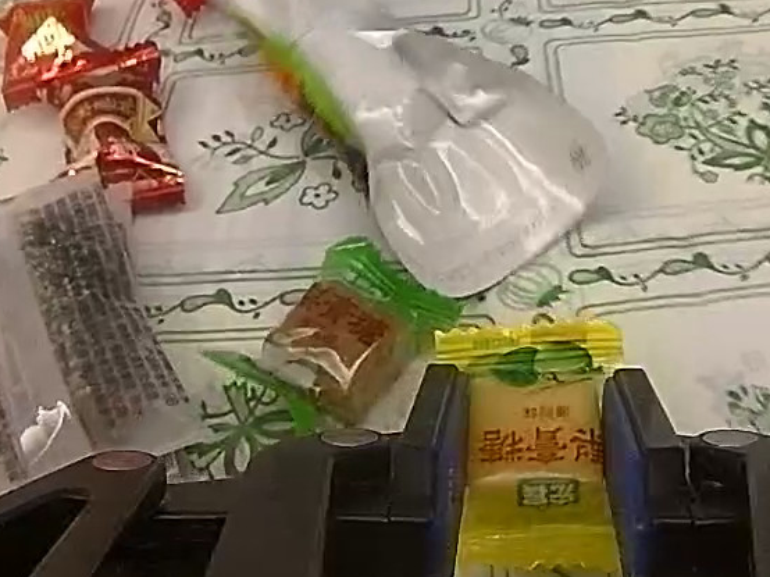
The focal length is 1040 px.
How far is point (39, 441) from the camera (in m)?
0.161
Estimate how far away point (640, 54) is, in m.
0.266
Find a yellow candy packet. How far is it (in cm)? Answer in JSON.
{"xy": [533, 509], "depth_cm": 12.7}
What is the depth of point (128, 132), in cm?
23.5
